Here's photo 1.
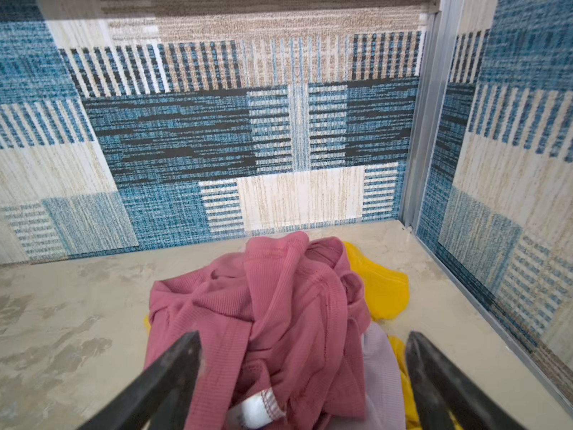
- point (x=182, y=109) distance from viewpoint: 41.2 centimeters
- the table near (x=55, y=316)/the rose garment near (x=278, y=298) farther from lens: The table
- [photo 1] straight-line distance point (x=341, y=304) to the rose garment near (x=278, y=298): 5.5 centimeters
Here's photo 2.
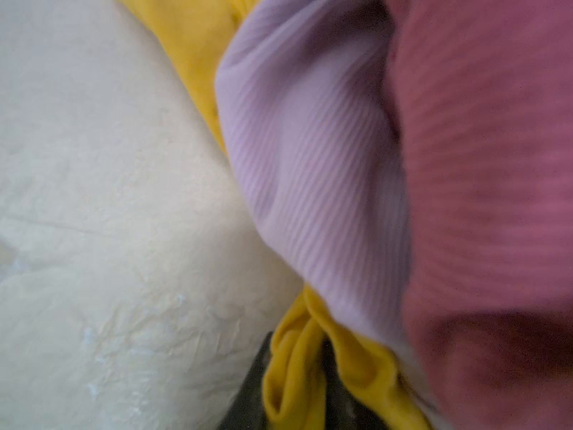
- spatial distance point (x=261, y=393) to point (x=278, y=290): 4.3 centimeters
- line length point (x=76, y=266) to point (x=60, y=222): 1.6 centimeters
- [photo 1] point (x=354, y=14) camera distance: 36.2 centimeters
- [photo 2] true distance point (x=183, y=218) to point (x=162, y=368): 5.3 centimeters
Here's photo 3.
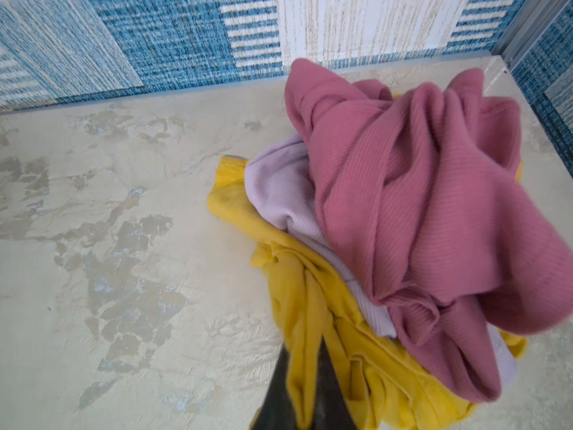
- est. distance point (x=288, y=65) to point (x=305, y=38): 4.4 centimeters
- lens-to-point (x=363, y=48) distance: 35.4 centimeters
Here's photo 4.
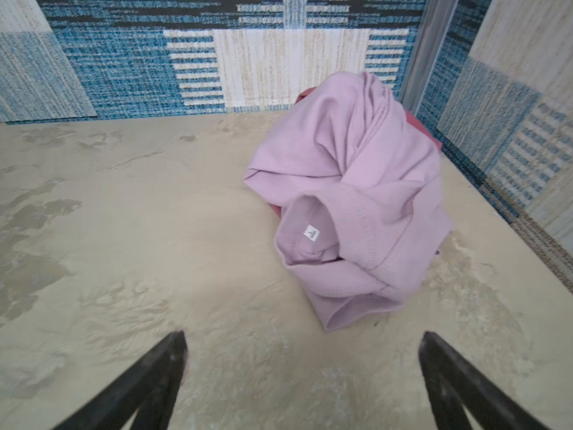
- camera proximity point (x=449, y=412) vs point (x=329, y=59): Point (x=449, y=412)
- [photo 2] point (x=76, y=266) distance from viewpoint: 9.3 centimeters
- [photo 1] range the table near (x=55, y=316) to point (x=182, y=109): 33.9 centimeters
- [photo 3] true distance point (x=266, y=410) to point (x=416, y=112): 11.1 centimeters
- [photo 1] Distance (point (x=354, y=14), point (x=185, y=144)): 34.0 centimeters
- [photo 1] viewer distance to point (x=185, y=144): 43.9 centimeters
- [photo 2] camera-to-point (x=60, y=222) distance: 9.4 centimeters
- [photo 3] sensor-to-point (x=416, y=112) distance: 9.7 centimeters
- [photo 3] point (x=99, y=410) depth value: 22.8 centimeters
